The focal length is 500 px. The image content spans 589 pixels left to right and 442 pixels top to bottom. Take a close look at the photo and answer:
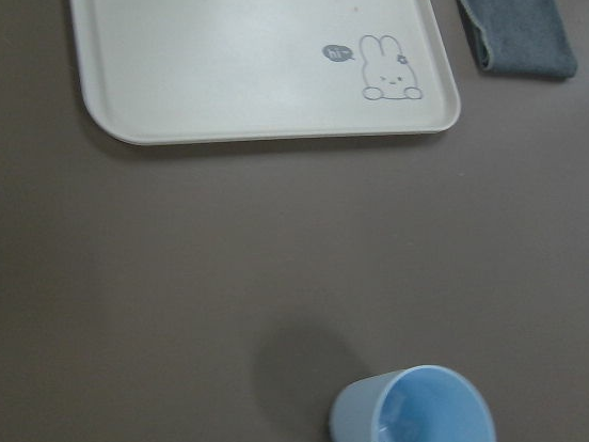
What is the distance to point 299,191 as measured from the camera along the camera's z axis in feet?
1.21

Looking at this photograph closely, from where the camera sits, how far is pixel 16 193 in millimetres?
302

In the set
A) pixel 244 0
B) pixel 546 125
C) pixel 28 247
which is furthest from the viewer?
pixel 546 125

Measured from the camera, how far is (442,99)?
1.452ft

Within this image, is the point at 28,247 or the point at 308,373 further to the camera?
the point at 308,373

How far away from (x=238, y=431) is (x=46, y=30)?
29.4 centimetres

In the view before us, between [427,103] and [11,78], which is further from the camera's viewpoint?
[427,103]

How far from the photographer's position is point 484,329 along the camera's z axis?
15.51 inches

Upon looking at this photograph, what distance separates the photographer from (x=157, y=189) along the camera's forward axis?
333 mm

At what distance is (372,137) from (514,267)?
164 millimetres

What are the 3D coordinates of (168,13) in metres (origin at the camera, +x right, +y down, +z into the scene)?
(-0.094, -0.155, 0.371)

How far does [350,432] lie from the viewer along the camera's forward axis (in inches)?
11.34

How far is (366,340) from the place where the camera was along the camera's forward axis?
1.168 feet

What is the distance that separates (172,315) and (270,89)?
0.18 meters

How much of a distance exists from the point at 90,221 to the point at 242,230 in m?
0.10

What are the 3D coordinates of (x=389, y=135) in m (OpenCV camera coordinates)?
(0.080, -0.072, 0.414)

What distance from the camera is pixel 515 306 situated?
16.16 inches

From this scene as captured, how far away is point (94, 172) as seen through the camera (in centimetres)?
32.2

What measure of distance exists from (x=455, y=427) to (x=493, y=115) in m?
0.29

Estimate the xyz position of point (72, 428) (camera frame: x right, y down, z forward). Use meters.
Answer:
(-0.126, 0.117, 0.279)

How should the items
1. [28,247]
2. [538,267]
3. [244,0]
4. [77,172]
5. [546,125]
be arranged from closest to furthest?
1. [28,247]
2. [77,172]
3. [244,0]
4. [538,267]
5. [546,125]

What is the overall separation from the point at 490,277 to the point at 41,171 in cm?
34.4
